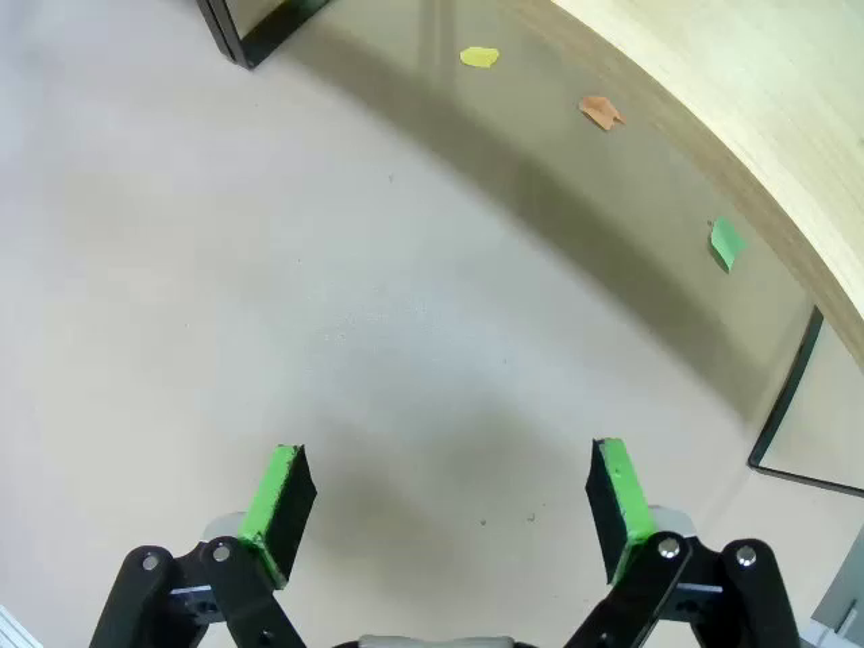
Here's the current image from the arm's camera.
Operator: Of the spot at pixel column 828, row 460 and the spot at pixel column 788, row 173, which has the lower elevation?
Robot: The spot at pixel column 828, row 460
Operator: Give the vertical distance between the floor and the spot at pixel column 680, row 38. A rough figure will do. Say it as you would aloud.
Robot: Sixteen centimetres
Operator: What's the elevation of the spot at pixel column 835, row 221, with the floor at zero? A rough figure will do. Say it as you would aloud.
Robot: Sixteen centimetres
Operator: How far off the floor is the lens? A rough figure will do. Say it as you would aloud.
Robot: Twenty-four centimetres
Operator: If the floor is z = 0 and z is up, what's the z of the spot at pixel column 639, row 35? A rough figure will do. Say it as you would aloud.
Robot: Sixteen centimetres
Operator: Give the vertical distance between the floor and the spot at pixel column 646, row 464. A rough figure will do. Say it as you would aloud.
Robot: Zero centimetres
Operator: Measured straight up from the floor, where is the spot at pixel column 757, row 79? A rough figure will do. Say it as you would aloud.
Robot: Sixteen centimetres
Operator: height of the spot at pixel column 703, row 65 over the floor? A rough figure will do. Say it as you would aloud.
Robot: Sixteen centimetres
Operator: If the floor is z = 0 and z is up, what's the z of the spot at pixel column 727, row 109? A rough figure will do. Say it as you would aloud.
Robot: Sixteen centimetres
